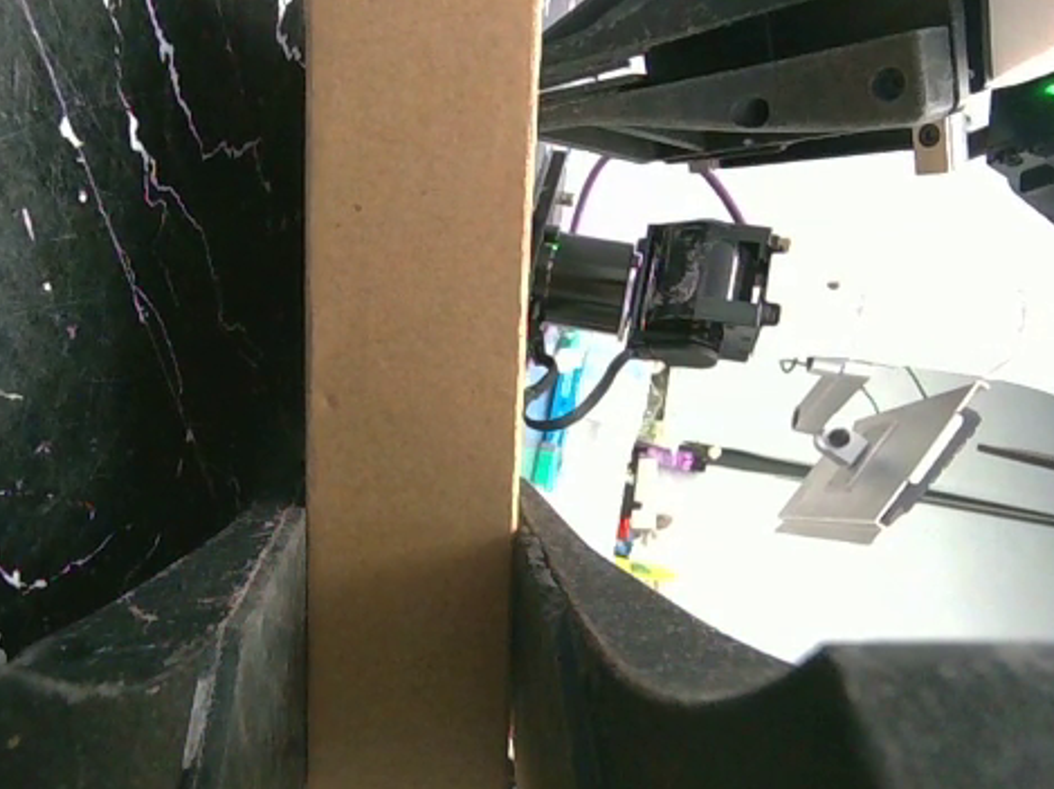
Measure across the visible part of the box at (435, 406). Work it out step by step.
Real span ≈ 2.7 cm
Edge pixels: (309, 406), (518, 406)
Span in pixels = 518 − 309 = 209 px
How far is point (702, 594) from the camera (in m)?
3.254
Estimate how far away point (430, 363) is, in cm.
11.4
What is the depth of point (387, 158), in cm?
10.7
